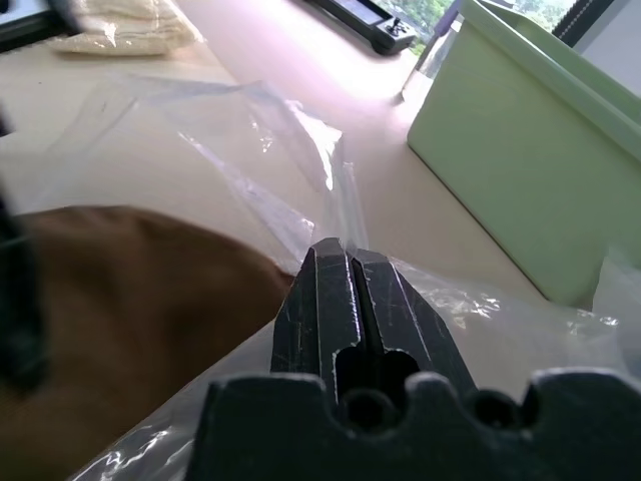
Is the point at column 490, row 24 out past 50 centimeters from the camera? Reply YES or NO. NO.
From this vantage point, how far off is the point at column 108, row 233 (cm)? 16.9
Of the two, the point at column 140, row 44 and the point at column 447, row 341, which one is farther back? point at column 140, row 44
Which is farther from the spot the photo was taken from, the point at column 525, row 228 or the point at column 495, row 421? point at column 525, row 228
